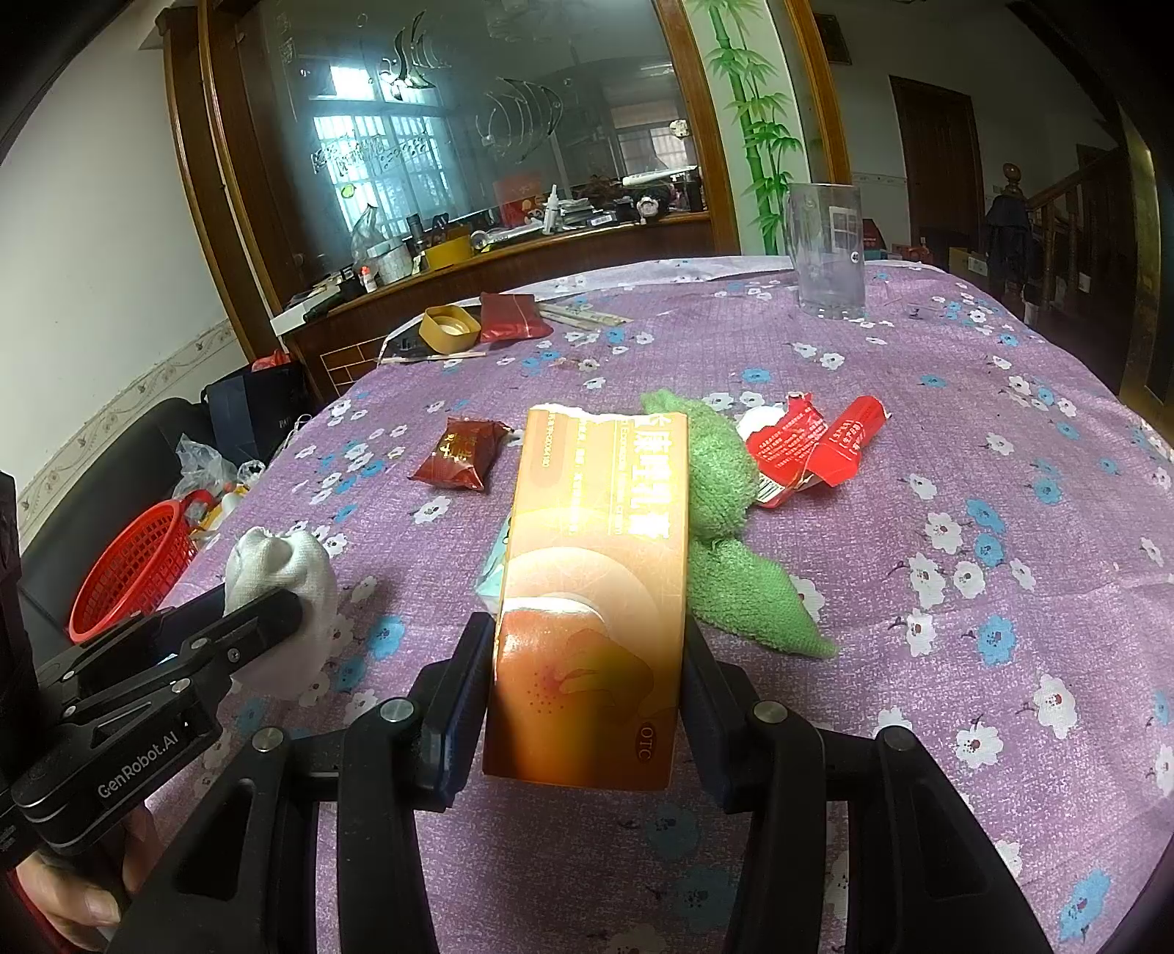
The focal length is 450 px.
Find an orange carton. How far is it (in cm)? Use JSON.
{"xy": [593, 588], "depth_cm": 10.8}
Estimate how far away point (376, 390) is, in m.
0.48
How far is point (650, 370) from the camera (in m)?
0.36
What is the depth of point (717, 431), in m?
0.18
